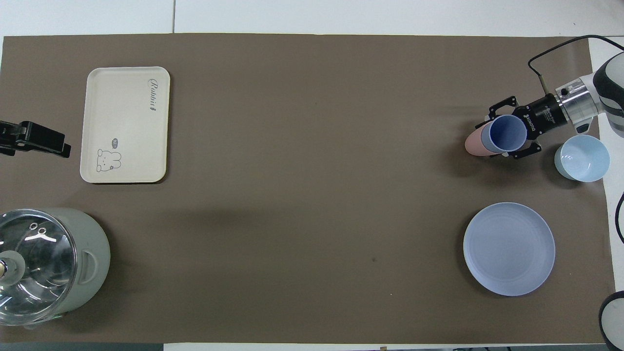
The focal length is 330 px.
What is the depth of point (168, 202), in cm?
84.5
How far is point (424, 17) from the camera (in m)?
0.908
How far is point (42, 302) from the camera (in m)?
0.715
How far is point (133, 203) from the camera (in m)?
0.847
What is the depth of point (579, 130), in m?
0.735
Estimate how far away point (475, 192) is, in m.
0.850
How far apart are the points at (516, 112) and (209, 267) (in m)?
0.815
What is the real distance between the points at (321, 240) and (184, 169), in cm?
39.3
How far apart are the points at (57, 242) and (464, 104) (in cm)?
101.9
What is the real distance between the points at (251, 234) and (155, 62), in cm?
52.3
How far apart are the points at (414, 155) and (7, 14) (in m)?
1.173
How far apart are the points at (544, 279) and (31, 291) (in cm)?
120.0
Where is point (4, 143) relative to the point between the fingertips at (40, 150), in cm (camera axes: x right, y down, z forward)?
2.0, -0.3, -8.5
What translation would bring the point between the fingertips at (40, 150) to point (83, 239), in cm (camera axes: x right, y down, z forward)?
-7.1, 18.0, 20.3
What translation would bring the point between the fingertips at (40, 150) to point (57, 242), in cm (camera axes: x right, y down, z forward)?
-11.6, 18.4, 18.8
